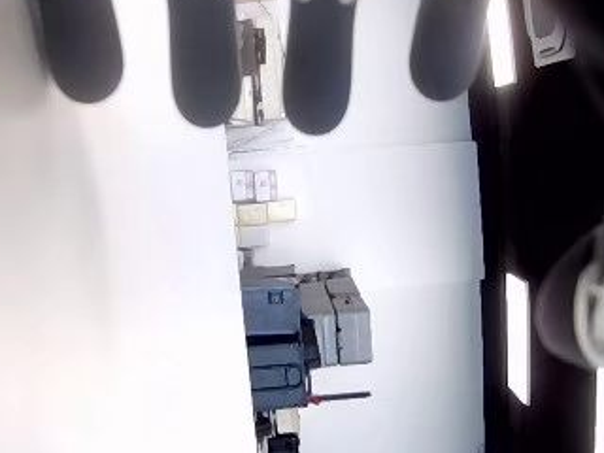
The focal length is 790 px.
**Question:** Tell me the distance between the camera and the surface at x=55, y=344. In feet, please.
**Answer:** about 0.4 ft

**Question:** Which is more close to camera, the surface at x=321, y=325 or the surface at x=435, y=127?
**Answer:** the surface at x=321, y=325

**Question:** Can you tell how far the surface at x=452, y=440 is from the camera, in feet?
**Answer:** about 13.7 ft

**Question:** The surface at x=406, y=359 is further than the surface at x=261, y=310 by how much, in feet?
**Answer:** about 3.0 ft

**Question:** camera to the surface at x=499, y=67 distance pls
In feet, please.
**Answer:** about 12.9 ft

**Question:** Determine the distance from the surface at x=499, y=67 to the surface at x=452, y=440. In feet, please.
**Answer:** about 6.6 ft

**Question:** Measure the surface at x=321, y=325 to the surface at x=406, y=359, straight line. In feet, please.
**Answer:** about 3.5 ft

